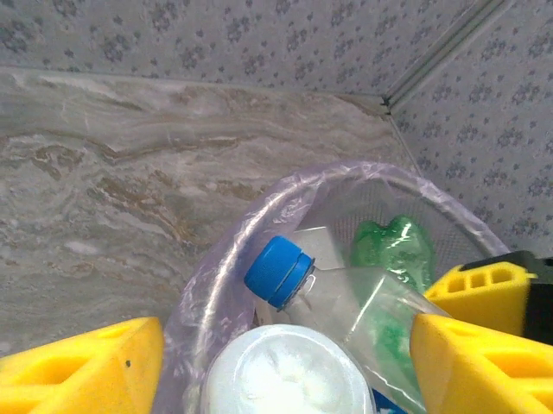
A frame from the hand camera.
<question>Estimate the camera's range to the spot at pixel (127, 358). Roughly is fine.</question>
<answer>Roughly 7 cm</answer>
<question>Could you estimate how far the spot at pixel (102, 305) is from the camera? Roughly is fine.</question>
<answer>Roughly 37 cm</answer>
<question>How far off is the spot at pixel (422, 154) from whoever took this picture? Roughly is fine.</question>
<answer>Roughly 85 cm</answer>
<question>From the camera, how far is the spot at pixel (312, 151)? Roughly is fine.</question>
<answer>Roughly 64 cm</answer>
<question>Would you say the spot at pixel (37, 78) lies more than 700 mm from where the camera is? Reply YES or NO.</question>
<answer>NO</answer>
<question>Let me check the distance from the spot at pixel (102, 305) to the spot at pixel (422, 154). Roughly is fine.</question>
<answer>Roughly 77 cm</answer>
